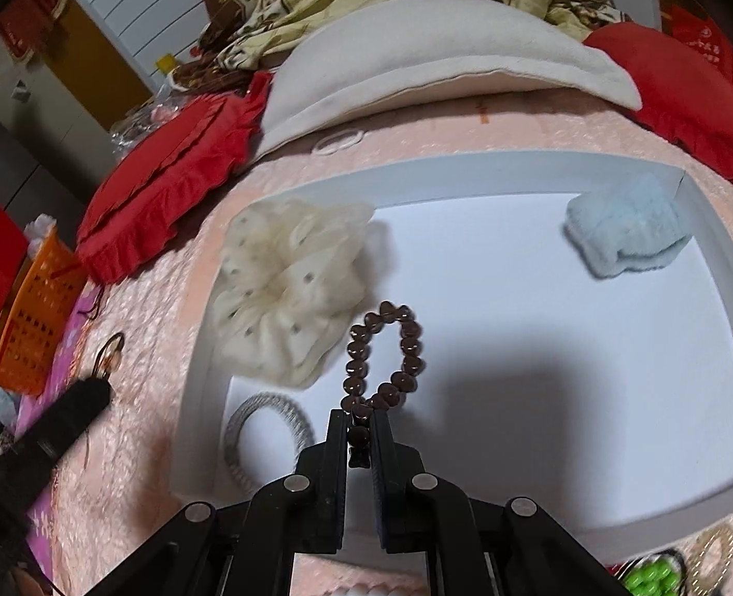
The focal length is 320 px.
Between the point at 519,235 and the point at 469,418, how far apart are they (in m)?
0.11

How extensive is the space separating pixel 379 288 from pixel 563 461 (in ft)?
0.43

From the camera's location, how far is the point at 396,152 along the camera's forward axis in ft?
0.83

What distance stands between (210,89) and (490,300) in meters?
0.79

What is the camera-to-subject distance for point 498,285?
16.0cm

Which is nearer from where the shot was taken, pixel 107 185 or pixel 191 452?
pixel 191 452

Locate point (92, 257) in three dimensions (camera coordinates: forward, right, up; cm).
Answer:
(31.8, -37.3, 7.2)

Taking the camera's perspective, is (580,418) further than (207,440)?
No

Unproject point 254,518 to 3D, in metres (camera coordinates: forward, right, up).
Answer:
(0.053, -0.024, -0.046)

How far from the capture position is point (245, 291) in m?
0.17

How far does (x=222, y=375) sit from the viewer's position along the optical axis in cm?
17.7

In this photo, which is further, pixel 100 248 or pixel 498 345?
pixel 100 248

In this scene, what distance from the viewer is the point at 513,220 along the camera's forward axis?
0.18 metres

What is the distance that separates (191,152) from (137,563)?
0.34m

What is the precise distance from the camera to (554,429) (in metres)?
0.11

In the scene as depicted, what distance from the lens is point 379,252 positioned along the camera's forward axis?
196 mm

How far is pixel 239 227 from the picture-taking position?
19.8cm
